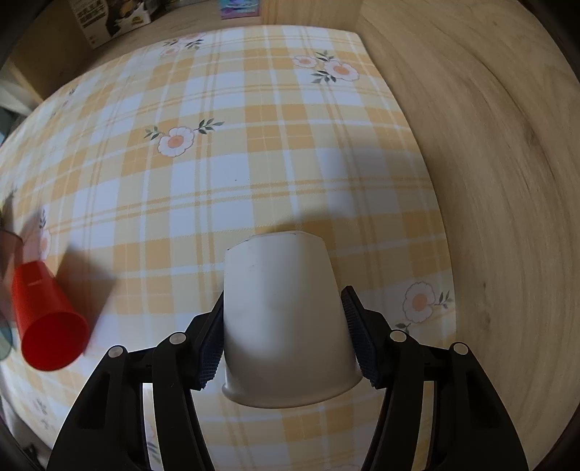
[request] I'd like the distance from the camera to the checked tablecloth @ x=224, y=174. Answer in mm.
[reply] 141 millimetres
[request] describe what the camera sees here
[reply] A black two-fingered gripper is around an upside-down white cup over a yellow and white checked cloth with flowers, with a red cup off to the left and wood surface on the right.
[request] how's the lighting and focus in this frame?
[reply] Lighting is good with soft shadows, and the main objects look reasonably sharp.
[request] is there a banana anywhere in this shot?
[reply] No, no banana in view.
